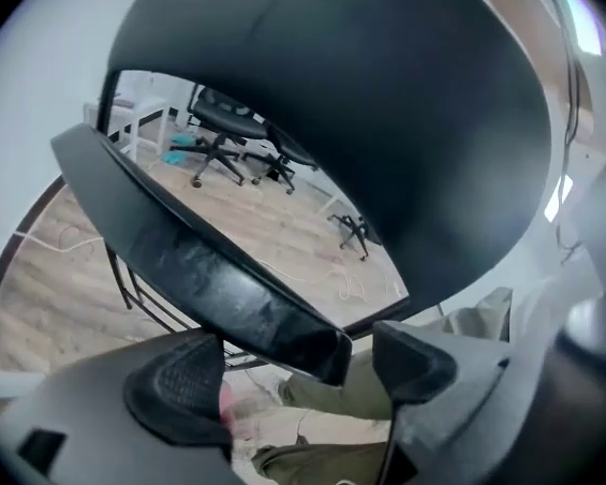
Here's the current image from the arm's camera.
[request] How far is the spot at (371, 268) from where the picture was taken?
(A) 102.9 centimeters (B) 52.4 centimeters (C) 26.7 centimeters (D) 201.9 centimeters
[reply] (D) 201.9 centimeters
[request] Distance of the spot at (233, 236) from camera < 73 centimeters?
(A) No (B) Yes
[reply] (A) No
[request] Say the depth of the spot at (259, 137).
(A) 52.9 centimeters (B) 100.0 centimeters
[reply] (B) 100.0 centimeters
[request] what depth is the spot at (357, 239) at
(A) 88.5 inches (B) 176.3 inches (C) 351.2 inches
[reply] (A) 88.5 inches
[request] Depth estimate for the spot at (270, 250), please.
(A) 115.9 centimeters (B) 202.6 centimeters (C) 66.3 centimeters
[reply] (A) 115.9 centimeters
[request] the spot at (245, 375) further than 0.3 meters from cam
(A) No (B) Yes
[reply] (B) Yes
